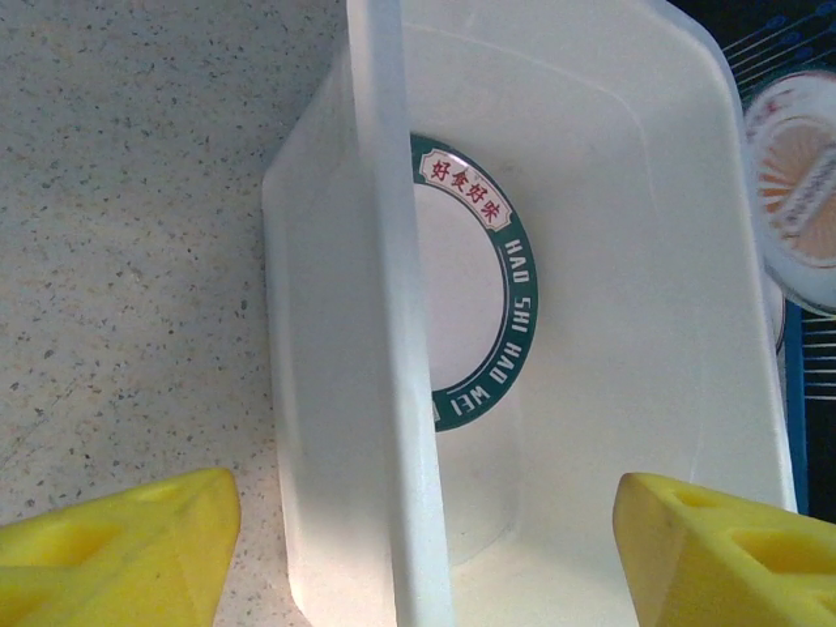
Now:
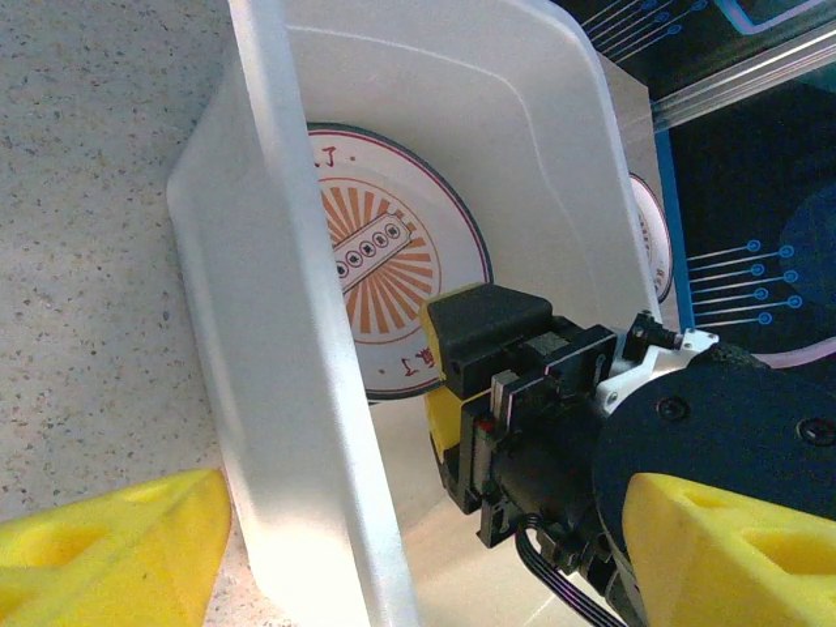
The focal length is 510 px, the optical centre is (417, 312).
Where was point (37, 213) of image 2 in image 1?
[141, 191]
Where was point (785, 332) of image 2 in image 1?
out of view
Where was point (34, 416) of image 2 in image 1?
[108, 385]
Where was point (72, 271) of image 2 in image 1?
[164, 249]
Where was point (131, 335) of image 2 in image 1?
[208, 319]
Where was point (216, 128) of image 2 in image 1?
[317, 120]
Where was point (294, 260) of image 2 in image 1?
[376, 255]
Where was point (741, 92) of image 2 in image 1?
out of view
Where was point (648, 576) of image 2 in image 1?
on the gripper
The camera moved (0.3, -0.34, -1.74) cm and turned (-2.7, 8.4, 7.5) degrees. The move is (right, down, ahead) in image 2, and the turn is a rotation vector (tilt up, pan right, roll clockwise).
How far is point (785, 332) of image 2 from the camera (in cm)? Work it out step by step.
In image 1: out of view, so can't triangulate
Estimated depth ≈ 71.6 cm
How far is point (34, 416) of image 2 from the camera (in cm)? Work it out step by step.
In image 1: (108, 385)
Lens distortion: small
Corrected for the turn = (108, 385) rotated by (2.7, -8.4, -7.5) degrees = (11, 416)
Disparity in x = 11 - 34 = -23 px
Pixels from centre = 11 - 417 = -406 px
Depth = (focal length * move right - pixels from centre * move ahead) / disparity = (510 * 0.3 - (-406) * (-1.74)) / (-23) = (153 - 706.44) / (-23) = -553.44 / (-23) = 24.1 cm
